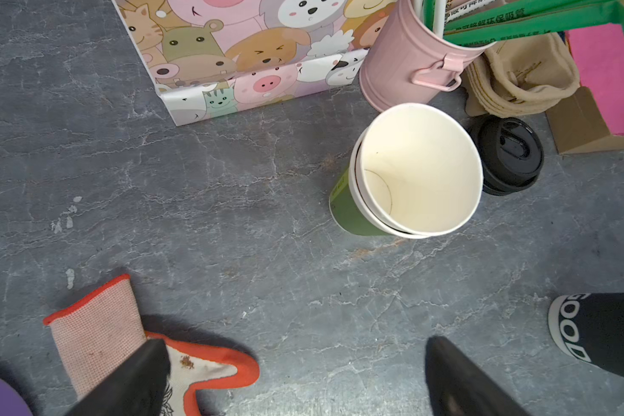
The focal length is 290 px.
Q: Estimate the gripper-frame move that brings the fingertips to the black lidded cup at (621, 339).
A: right 29.5 cm, then down 13.5 cm, then forward 10.9 cm
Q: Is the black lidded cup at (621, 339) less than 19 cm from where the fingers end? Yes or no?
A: no
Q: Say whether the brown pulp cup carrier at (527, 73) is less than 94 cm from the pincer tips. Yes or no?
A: yes
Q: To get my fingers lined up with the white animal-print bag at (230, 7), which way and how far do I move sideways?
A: left 3.7 cm
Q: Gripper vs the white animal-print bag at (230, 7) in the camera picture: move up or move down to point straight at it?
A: up
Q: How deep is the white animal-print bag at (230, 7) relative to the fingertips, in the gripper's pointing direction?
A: 14.6 cm
